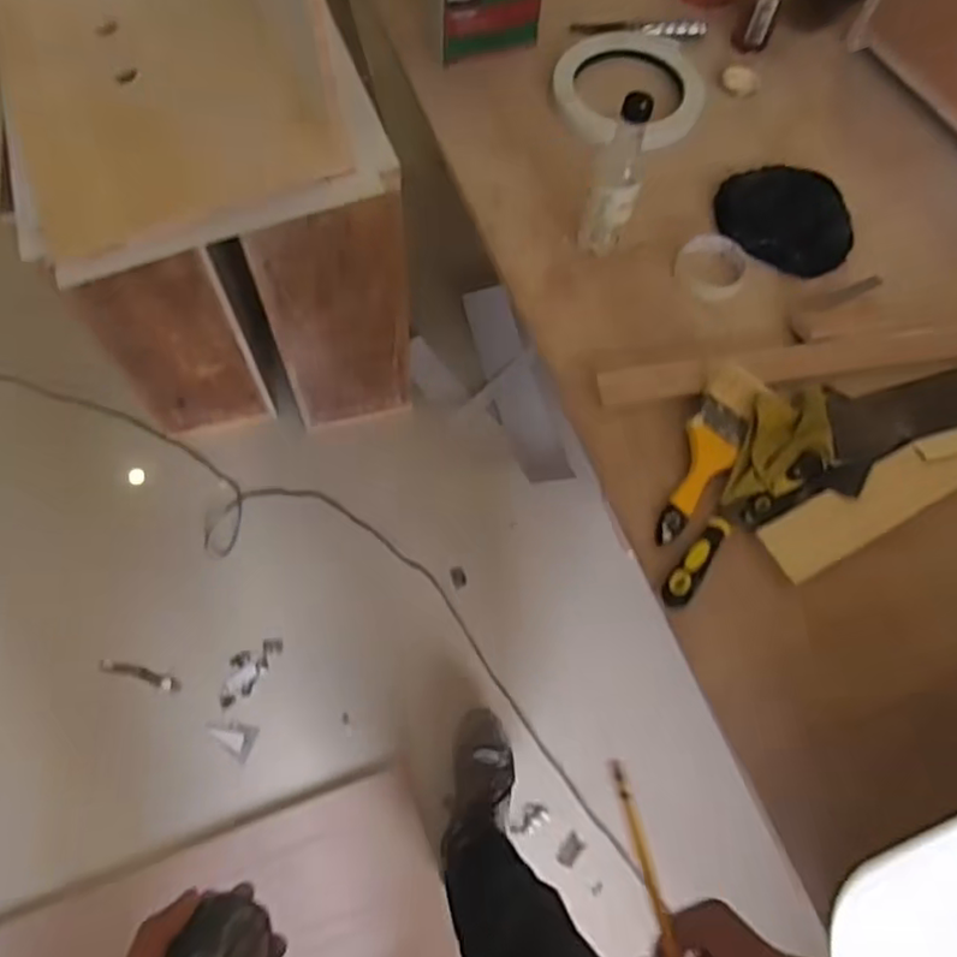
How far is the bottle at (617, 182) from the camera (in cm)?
82.2
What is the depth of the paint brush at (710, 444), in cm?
75.4
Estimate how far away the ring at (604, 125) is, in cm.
102.3
